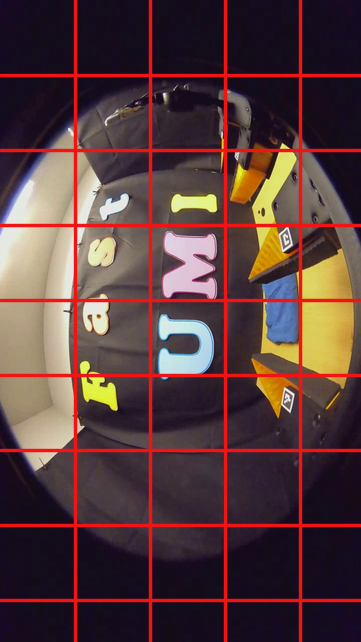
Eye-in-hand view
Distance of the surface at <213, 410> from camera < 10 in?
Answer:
no
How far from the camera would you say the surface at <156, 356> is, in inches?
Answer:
about 29.7 in
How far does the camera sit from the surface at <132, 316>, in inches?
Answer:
about 29.9 in
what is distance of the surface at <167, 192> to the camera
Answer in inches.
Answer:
about 28.0 in
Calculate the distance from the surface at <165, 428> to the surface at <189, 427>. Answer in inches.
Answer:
about 5.8 in
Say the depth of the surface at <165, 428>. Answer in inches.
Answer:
about 29.1 in
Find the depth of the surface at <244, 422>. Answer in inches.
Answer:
about 27.0 in
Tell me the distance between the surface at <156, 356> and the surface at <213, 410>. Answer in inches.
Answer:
about 17.7 in
